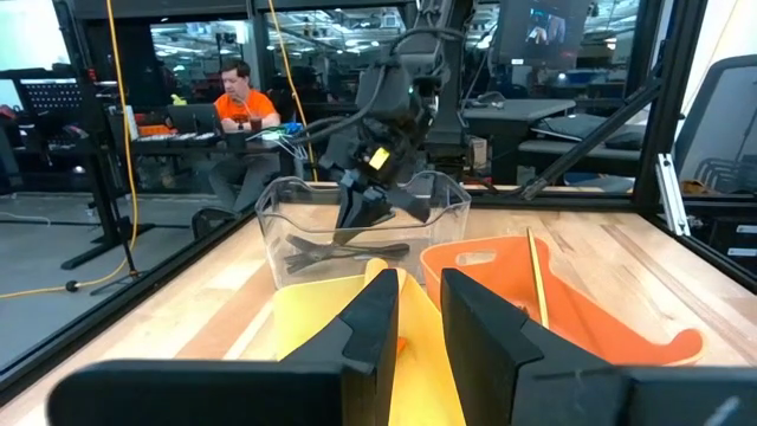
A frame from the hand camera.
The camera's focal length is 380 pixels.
### Robot, how far are your fingertips from the orange plastic tray at pixel x=582, y=323?
A) 31.3cm
B) 78.5cm
C) 49.6cm
D) 19.8cm
A

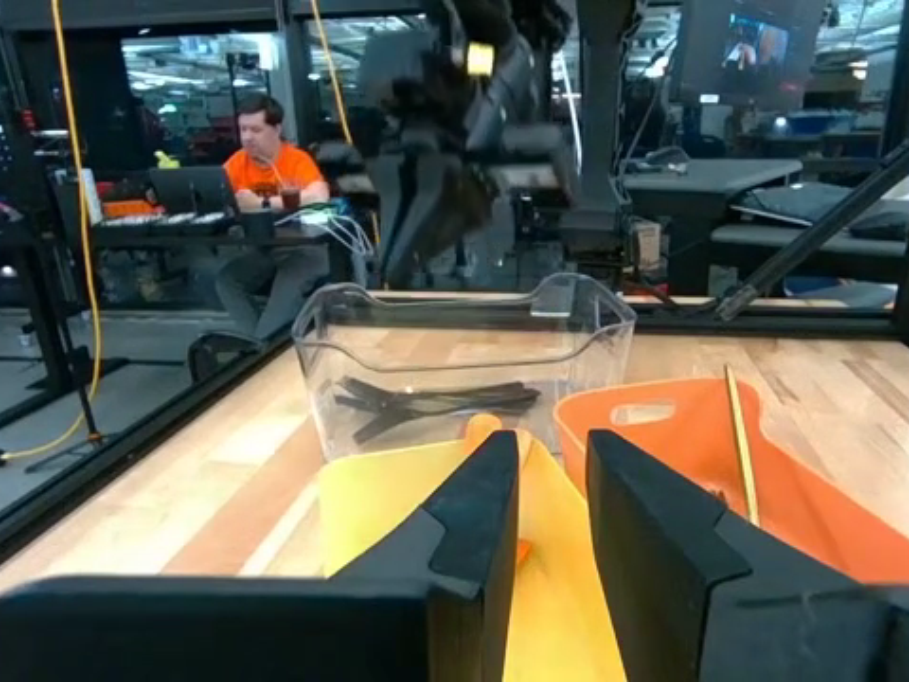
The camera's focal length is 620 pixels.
### Robot, how far are your fingertips from the orange plastic tray at pixel x=813, y=518?
A) 19.0cm
B) 31.3cm
B

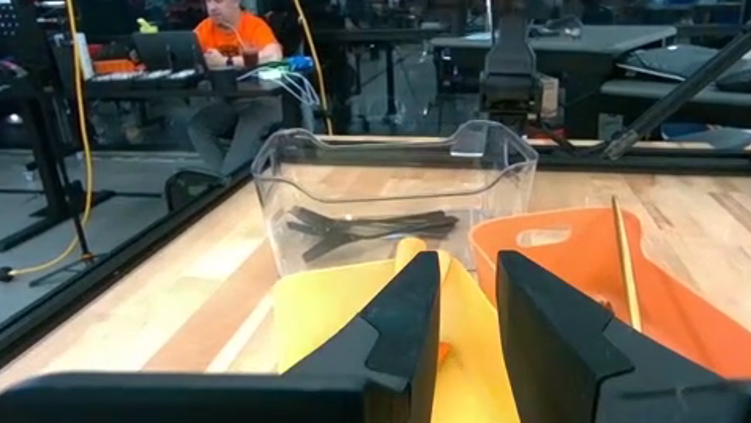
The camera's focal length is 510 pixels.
### Robot, how far are your fingertips from the orange plastic tray at pixel x=685, y=321?
A) 21.4cm
B) 31.3cm
C) 14.6cm
B

